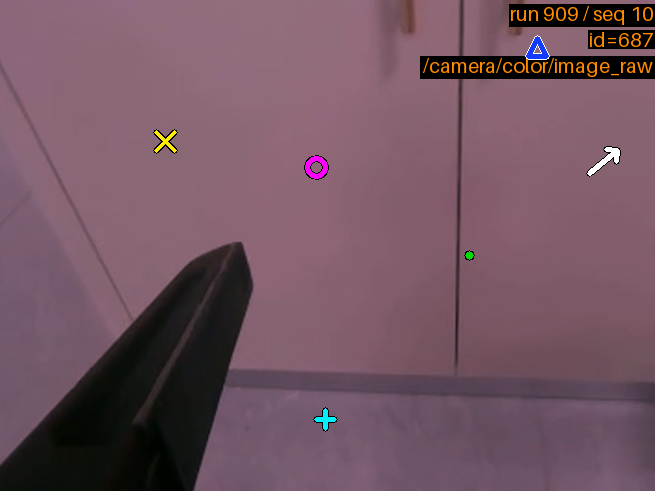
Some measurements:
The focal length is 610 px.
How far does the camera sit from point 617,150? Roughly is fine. 50cm.
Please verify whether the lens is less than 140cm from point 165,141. Yes.
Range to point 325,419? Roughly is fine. 82cm.
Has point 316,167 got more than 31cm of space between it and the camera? Yes.
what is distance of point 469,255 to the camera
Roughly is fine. 60cm.
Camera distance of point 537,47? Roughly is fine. 46cm.
